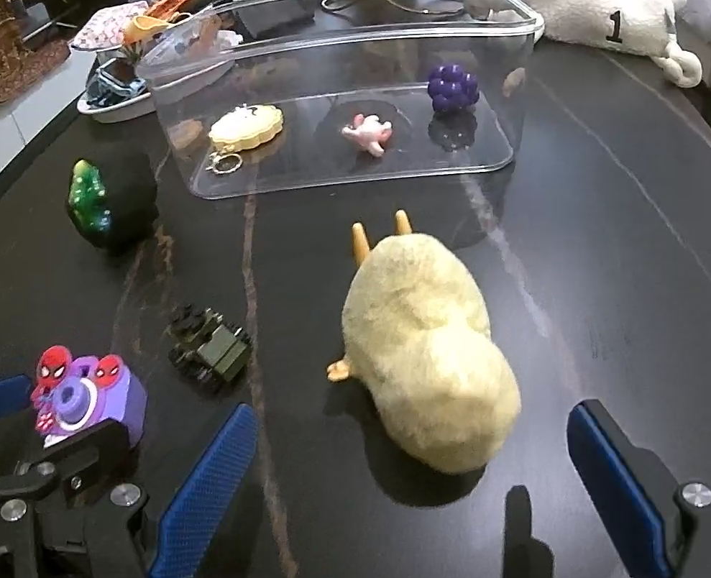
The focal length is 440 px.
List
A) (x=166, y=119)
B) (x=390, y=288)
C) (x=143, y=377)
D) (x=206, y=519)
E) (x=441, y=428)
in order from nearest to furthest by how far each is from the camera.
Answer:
(x=206, y=519), (x=441, y=428), (x=390, y=288), (x=143, y=377), (x=166, y=119)

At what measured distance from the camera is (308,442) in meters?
0.163

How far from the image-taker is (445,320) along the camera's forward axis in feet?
0.431

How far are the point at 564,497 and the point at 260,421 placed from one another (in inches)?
4.74

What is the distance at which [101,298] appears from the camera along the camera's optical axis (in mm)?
230

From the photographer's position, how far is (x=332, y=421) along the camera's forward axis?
0.168 m

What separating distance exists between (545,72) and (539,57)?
45 millimetres

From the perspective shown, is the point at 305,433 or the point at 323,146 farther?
the point at 323,146

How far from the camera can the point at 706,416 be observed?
0.138m

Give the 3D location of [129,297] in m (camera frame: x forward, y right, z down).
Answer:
(0.227, -0.129, 0.006)

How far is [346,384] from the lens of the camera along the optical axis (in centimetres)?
17.8

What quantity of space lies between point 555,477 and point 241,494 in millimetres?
117

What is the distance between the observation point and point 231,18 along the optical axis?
0.298m

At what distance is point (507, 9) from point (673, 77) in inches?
9.75

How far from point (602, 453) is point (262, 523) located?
0.119 m

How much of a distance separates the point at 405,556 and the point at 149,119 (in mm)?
424

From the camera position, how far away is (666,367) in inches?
6.18

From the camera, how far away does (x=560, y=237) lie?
21.5cm

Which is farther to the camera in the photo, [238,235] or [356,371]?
[238,235]

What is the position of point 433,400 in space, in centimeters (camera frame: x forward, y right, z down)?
(11.6, 2.1, 3.0)

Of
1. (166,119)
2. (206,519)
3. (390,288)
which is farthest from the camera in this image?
(166,119)

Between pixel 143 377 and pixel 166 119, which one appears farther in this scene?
pixel 166 119

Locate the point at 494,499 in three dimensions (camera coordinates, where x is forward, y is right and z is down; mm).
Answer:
(138, 47, 75)
